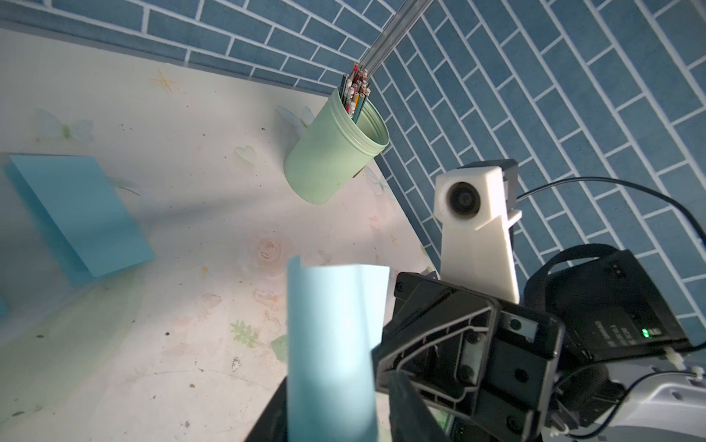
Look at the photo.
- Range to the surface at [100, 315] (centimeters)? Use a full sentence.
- In this image, the depth of the surface at [100, 315] is roughly 21.8 centimeters.
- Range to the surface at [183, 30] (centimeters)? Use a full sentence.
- In this image, the depth of the surface at [183, 30] is roughly 37.2 centimeters.
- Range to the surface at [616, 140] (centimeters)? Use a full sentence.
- In this image, the depth of the surface at [616, 140] is roughly 43.9 centimeters.
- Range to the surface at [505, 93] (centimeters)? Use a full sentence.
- In this image, the depth of the surface at [505, 93] is roughly 51.1 centimeters.
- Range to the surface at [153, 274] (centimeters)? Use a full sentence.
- In this image, the depth of the surface at [153, 274] is roughly 25.5 centimeters.
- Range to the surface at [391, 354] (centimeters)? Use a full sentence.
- In this image, the depth of the surface at [391, 354] is roughly 12.3 centimeters.
